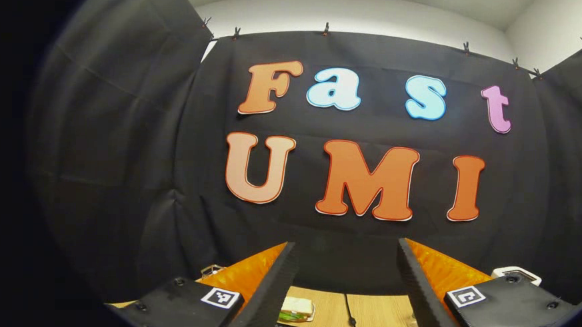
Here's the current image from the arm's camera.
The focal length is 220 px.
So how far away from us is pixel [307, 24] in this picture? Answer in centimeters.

195.3 centimeters from the camera.

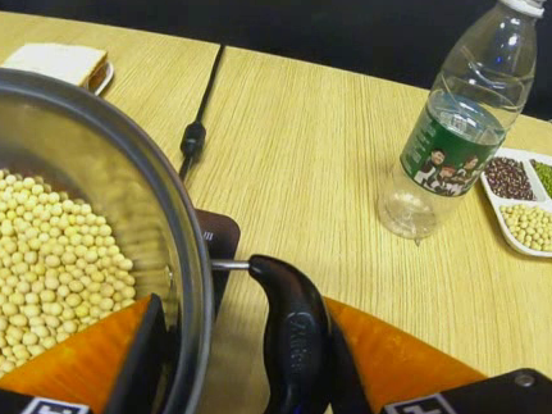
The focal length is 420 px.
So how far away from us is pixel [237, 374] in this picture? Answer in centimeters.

22.9 centimeters from the camera.

